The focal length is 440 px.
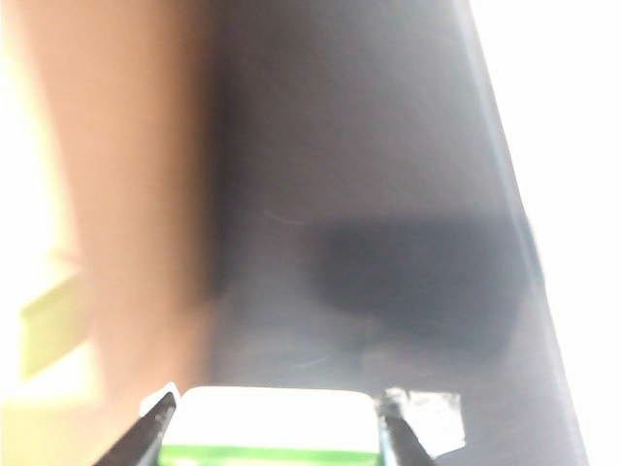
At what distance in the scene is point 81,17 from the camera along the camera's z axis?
0.379 feet

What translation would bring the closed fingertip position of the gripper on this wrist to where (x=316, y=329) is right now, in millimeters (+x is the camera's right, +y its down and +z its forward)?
(9, -6, 51)

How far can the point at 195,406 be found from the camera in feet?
0.295

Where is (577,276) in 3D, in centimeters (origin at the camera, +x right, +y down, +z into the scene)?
(6.5, 1.1, 11.1)

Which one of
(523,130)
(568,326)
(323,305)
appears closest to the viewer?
(523,130)

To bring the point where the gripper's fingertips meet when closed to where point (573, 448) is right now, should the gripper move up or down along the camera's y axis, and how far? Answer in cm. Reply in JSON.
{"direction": "down", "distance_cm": 2.8}

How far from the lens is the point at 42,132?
5.36 inches

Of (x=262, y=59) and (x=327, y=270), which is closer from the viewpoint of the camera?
(x=262, y=59)

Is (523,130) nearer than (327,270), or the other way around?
(523,130)

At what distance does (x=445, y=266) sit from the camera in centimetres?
12.0

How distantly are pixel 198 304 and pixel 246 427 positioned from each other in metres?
0.075

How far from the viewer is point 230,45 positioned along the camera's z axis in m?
0.110

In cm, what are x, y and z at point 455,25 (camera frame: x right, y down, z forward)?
(2.9, -4.4, 9.4)

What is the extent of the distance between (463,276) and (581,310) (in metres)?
0.031

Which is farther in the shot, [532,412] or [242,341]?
[242,341]

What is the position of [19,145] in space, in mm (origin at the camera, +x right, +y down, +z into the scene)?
(-95, -28, 141)

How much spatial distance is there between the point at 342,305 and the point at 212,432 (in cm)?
6.2

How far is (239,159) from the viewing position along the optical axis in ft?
0.405

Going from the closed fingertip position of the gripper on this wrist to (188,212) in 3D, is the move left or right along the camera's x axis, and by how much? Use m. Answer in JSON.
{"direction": "left", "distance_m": 0.031}

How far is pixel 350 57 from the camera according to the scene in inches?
4.05

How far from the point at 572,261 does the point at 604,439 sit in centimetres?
6.4

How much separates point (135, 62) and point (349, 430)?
10.6 centimetres

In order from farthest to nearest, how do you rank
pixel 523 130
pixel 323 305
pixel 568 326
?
pixel 323 305 > pixel 568 326 > pixel 523 130

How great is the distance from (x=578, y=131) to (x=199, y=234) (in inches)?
4.18

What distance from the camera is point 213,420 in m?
0.087

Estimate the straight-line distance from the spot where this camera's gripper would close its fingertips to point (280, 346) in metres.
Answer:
0.059

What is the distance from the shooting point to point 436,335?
132mm
